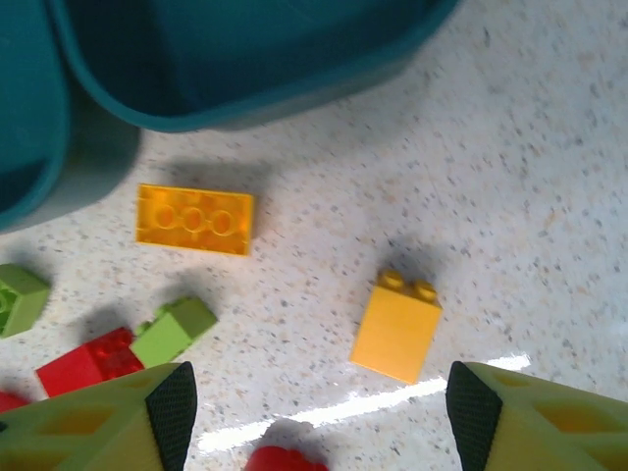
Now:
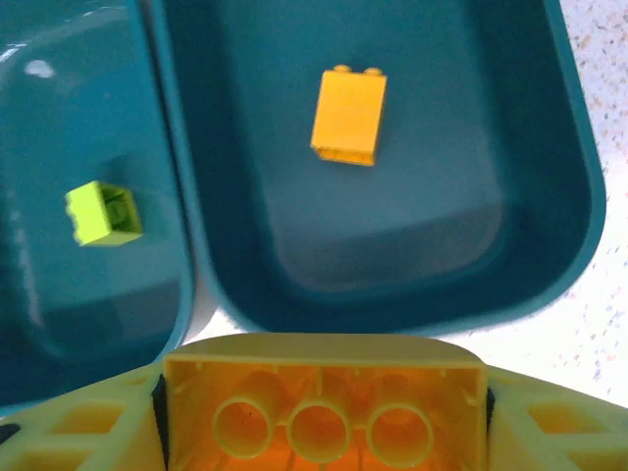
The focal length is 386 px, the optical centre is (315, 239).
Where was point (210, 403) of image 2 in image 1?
moved
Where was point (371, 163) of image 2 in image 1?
out of view
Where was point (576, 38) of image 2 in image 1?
out of view
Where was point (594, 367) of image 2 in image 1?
[520, 165]
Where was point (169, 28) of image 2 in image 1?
out of view
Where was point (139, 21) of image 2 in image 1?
out of view
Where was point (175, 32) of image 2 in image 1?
out of view
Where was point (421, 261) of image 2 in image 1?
[333, 68]
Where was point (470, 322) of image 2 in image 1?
[345, 65]
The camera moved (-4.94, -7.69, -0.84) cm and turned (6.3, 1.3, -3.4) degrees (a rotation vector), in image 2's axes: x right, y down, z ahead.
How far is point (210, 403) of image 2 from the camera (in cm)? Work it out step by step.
Match in image 1: it moved, so can't triangulate
Estimated depth ~ 7.3 cm
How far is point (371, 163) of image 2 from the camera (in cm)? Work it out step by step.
Match in image 1: out of view, so can't triangulate
Estimated depth ~ 21.3 cm
